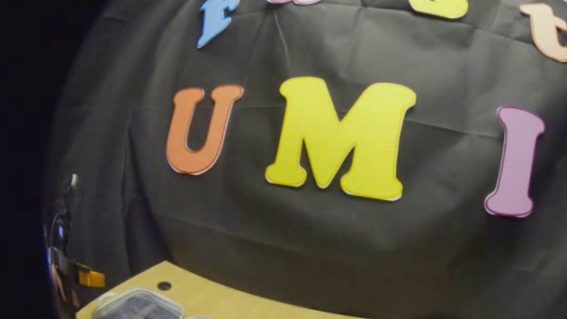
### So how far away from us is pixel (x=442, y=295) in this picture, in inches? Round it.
approximately 25 inches

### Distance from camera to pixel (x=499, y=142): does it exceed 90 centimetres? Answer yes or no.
no

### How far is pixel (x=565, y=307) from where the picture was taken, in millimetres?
approximately 485 millimetres

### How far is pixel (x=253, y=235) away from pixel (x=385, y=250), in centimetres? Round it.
approximately 38 centimetres

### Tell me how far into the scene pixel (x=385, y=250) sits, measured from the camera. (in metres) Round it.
approximately 0.68 metres

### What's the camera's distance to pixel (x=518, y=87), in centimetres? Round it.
approximately 61 centimetres

